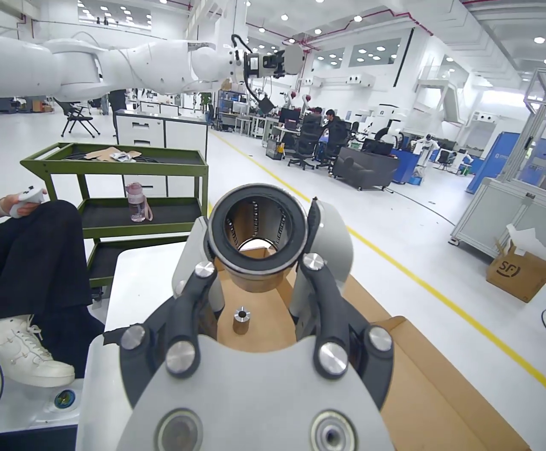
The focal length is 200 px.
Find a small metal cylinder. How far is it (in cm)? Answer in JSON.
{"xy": [241, 318], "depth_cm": 44.7}
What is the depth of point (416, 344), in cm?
44.7
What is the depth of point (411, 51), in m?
4.776
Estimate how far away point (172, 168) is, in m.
0.912
